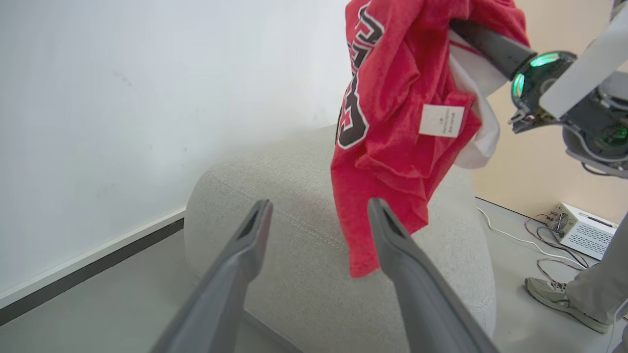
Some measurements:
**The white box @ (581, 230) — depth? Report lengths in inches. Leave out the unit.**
45.6

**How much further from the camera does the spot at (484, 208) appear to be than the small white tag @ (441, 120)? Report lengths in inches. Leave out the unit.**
47.6

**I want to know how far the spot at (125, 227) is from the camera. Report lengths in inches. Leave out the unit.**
22.5

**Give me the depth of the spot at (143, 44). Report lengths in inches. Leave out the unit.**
17.7

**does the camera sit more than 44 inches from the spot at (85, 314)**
No.

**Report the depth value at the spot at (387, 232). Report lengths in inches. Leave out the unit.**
3.4

